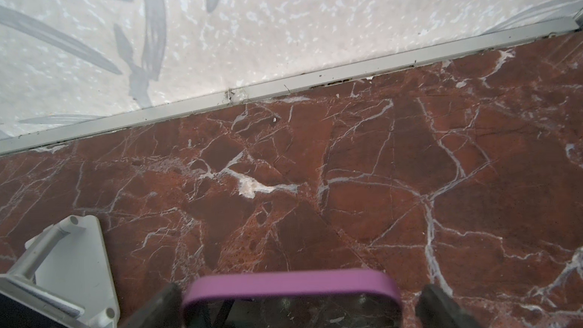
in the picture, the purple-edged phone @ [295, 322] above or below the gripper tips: below
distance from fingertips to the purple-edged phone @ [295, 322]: 14 mm
